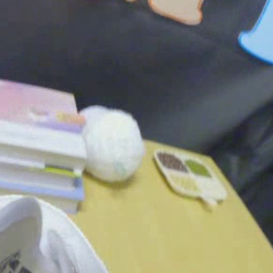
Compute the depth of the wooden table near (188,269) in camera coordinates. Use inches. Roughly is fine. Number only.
16
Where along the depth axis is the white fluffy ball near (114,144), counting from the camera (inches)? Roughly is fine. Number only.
19
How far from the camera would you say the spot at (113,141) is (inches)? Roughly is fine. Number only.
19
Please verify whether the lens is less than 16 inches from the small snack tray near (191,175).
No
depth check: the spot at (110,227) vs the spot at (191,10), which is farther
spot at (191,10)
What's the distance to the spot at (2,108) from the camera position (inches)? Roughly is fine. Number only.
18
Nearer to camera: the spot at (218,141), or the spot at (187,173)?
spot at (187,173)
